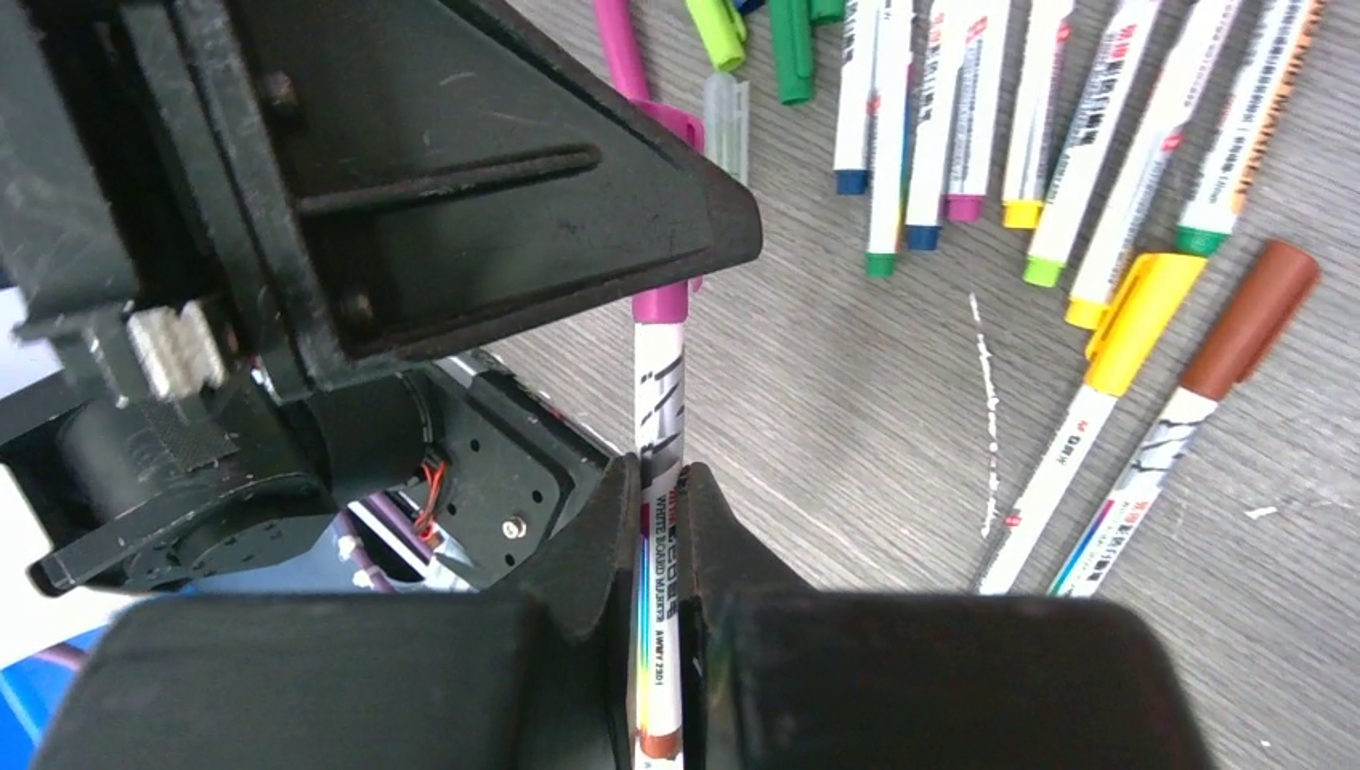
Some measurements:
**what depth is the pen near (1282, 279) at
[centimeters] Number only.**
17.1

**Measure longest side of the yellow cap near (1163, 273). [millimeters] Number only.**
40

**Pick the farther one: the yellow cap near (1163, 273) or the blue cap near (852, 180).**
blue cap

